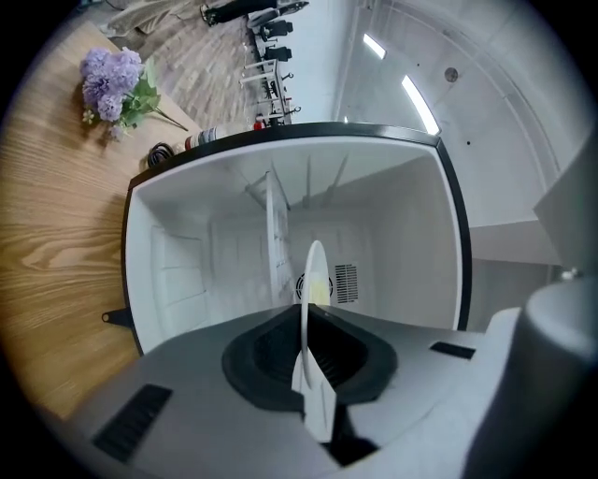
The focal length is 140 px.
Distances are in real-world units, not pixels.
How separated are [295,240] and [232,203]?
5.98 inches

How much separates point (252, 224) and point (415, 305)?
341mm

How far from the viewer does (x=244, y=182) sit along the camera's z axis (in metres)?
0.172

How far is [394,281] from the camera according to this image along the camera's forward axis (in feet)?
0.706

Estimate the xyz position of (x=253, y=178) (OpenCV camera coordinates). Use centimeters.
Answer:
(-6.0, -7.6, 16.4)

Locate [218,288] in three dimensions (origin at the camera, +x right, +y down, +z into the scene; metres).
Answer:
(-0.199, 0.120, 0.300)

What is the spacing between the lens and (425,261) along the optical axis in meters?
0.144

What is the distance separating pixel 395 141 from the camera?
0.111 meters

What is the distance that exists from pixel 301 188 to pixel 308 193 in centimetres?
2.1

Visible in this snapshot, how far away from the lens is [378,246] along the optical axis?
0.268 meters

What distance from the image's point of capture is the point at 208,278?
0.294 meters

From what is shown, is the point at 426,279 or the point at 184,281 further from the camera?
the point at 184,281

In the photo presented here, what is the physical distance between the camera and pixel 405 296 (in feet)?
0.600

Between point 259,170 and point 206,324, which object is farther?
point 206,324

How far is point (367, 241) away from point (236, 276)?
1.017ft

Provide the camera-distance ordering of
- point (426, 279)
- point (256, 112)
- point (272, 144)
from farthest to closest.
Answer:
point (256, 112), point (426, 279), point (272, 144)

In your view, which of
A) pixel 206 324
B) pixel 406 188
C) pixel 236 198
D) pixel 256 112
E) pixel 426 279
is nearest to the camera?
pixel 426 279

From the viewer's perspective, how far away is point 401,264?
19.7 cm

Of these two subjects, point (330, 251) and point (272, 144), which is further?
point (330, 251)

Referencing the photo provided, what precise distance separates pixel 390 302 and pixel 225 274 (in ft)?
1.168

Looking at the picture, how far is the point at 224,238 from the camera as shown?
0.312 metres

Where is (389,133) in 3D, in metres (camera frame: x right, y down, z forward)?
(0.090, -0.108, 0.111)

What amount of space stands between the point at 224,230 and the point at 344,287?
308 millimetres
